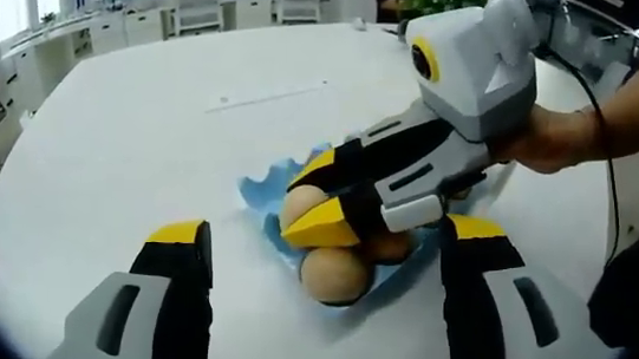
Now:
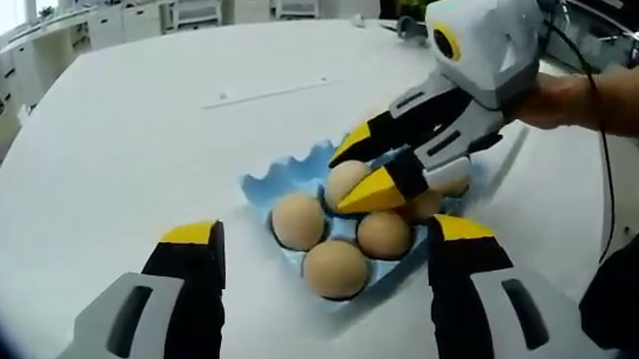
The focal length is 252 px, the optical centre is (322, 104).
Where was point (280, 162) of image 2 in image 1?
[279, 165]
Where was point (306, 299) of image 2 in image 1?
[304, 302]
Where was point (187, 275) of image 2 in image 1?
[173, 274]
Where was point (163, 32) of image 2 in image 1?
[165, 38]
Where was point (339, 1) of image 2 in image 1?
[341, 5]
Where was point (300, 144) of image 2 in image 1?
[299, 147]
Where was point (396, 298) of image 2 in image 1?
[397, 302]
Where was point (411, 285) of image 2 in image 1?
[415, 288]
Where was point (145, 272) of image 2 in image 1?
[133, 271]
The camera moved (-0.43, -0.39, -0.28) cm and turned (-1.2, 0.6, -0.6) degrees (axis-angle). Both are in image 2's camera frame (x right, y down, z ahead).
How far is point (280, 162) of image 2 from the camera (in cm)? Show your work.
In image 1: (279, 165)
Lens distortion: small
With the camera's turn undone = (279, 165) rotated by (1.2, -0.6, 0.6) degrees = (276, 159)
Parallax in x = 276 − 280 = -4 px, too small to triangulate
Depth by eye ≈ 23.6 cm
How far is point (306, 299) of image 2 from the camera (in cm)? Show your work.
In image 1: (304, 302)
Lens distortion: too large to triangulate
Depth by eye ≈ 14.8 cm
